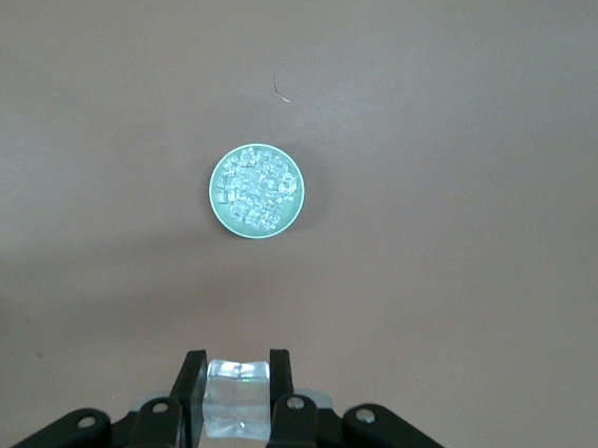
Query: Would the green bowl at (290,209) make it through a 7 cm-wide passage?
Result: nope
